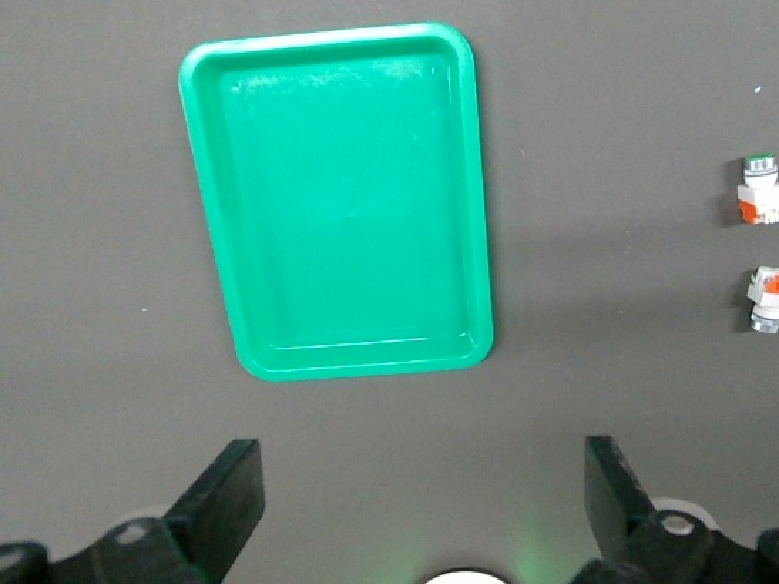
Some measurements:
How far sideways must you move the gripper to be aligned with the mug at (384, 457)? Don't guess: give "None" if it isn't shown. None
